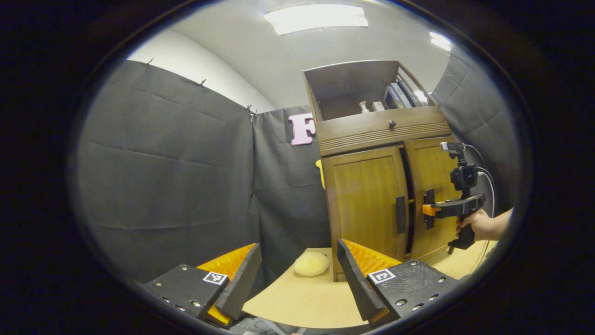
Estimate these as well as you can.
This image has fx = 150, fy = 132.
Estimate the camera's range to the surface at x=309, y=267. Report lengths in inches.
24.5 in
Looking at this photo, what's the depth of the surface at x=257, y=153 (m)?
1.373 m
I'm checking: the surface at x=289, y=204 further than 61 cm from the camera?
yes
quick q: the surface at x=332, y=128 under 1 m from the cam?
yes
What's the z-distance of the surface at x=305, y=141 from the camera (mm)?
1377 mm
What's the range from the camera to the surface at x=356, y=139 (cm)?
49.3 cm
